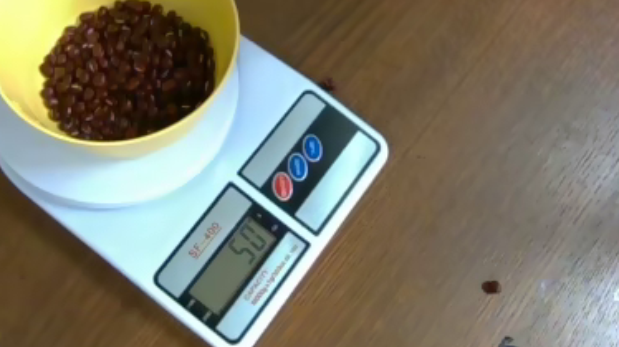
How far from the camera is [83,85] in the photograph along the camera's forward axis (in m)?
0.271

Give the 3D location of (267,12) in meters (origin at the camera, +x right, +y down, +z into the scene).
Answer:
(-0.029, -0.108, 0.360)

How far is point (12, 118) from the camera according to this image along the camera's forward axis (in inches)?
10.61

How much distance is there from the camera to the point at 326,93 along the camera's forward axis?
321 millimetres

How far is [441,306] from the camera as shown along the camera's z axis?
1.019 feet

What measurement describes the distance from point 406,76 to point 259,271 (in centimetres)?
16.2

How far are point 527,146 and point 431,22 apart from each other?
0.336 feet

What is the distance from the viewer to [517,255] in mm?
328

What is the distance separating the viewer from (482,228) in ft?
1.083

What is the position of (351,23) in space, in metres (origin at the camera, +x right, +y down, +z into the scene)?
(0.027, -0.100, 0.366)

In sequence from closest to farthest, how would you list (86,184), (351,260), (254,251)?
(86,184) < (254,251) < (351,260)

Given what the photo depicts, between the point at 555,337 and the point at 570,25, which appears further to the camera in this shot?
the point at 570,25

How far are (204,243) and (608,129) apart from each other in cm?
26.6

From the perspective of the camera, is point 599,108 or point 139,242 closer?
point 139,242

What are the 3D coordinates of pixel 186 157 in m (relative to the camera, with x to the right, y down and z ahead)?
(-0.065, -0.008, 0.278)

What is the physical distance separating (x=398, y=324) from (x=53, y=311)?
0.621ft

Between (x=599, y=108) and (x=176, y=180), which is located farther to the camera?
(x=599, y=108)

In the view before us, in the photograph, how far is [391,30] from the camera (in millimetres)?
368

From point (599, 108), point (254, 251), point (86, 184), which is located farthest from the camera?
point (599, 108)

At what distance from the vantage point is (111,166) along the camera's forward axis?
0.881 ft

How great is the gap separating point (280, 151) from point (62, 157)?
0.118 m

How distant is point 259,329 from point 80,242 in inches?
4.45

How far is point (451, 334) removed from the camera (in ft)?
1.004
